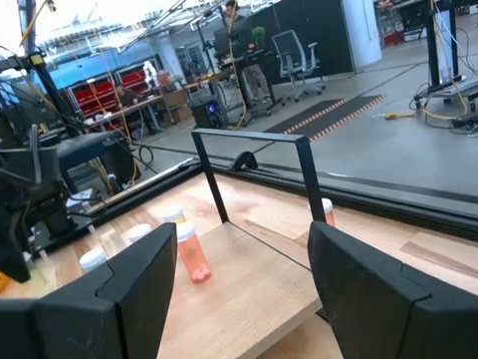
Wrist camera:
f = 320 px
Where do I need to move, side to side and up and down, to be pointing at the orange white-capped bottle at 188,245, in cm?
3.7 cm to the left; 13.1 cm down.
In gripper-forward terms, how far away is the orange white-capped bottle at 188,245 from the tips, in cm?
20.3 cm.
